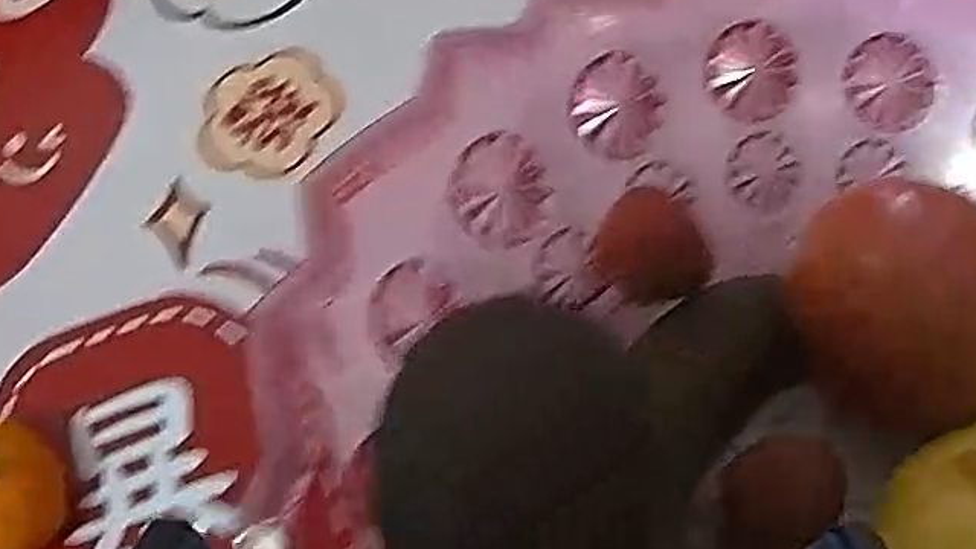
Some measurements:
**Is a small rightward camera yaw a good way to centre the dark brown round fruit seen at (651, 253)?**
Yes

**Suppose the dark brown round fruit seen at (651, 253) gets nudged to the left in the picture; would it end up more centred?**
Yes

